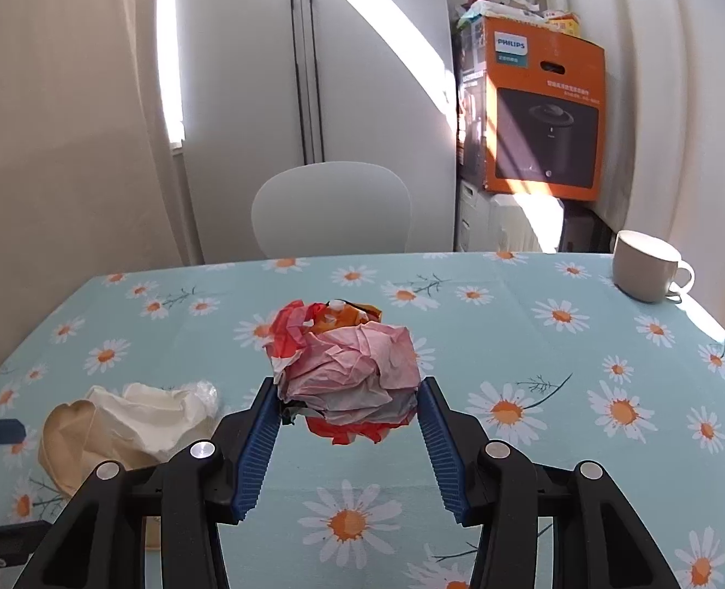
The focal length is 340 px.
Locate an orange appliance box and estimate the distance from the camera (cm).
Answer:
[543, 113], 75.8 cm

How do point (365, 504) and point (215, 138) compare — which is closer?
point (365, 504)

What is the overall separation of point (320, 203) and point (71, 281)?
1.934 ft

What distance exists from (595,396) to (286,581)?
253mm

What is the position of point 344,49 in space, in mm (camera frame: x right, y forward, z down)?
(-47, 885, -805)

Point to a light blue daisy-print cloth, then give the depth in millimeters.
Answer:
(543, 354), 263 millimeters

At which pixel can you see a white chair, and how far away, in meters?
[333, 209], 0.809 meters

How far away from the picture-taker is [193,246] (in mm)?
1212

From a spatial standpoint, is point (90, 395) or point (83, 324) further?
point (83, 324)

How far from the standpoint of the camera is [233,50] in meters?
0.87

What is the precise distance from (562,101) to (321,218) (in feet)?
2.59

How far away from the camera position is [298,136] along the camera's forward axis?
104.4 cm

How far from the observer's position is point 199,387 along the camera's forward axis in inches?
8.85

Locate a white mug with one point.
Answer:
(647, 266)

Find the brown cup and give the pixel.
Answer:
[66, 444]

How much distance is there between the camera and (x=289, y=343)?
0.11 metres

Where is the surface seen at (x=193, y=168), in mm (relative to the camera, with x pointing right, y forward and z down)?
(-621, 1076, -477)

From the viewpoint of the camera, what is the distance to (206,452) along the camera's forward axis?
0.07 m

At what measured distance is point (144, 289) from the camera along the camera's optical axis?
41.0 centimetres

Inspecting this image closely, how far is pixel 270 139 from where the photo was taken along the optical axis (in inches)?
41.11

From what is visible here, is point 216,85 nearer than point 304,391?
No

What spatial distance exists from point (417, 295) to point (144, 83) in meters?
0.97
